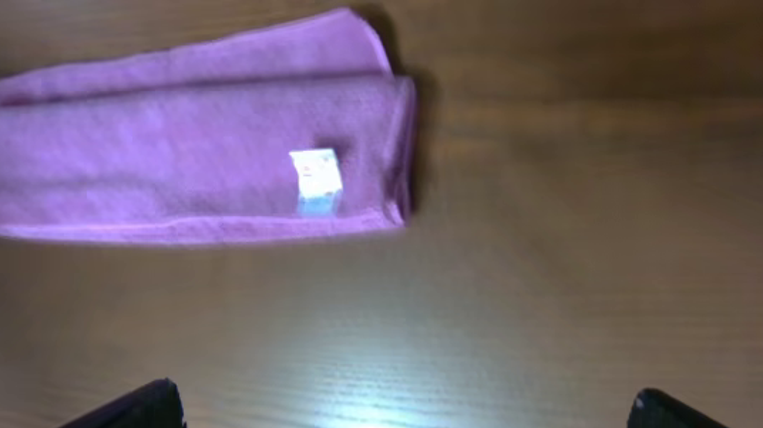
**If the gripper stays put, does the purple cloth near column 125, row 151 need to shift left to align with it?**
Nope.

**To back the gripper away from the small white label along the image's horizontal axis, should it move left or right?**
right

